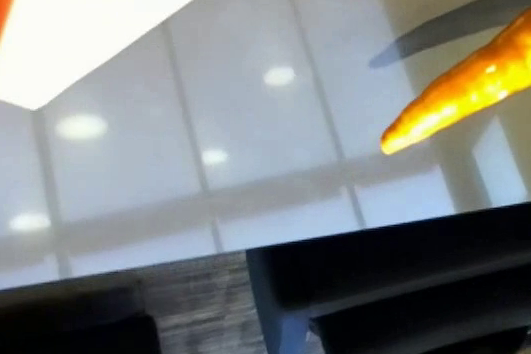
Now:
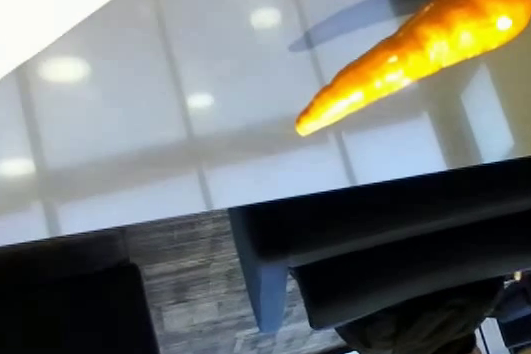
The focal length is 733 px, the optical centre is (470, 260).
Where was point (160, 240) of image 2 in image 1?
[176, 291]
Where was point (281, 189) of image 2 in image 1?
[336, 224]
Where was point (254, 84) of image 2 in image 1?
[327, 104]
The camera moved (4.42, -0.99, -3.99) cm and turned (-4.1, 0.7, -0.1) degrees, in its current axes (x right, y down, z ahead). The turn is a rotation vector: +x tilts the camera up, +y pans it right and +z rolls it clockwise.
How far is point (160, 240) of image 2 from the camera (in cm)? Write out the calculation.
In image 1: (176, 291)
Lens distortion: small
Corrected for the turn = (176, 291) rotated by (4.1, -0.7, 0.1) degrees = (166, 238)
Parallax in x = 166 - 160 = 6 px, too small to triangulate
Estimated depth ≈ 308.2 cm
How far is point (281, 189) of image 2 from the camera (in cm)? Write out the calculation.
In image 1: (336, 224)
Lens distortion: small
Corrected for the turn = (336, 224) rotated by (4.1, -0.7, 0.1) degrees = (326, 171)
Parallax in x = 326 - 281 = 45 px
Pixels from centre = 326 - 470 = -144 px
Depth = (focal length × move right - pixels from centre × move ahead) / parallax = (733 × 4.42 - (-144) × (-3.99)) / 45 = (3239.86 - 574.56) / 45 = 2665.3 / 45 = 59.2 cm
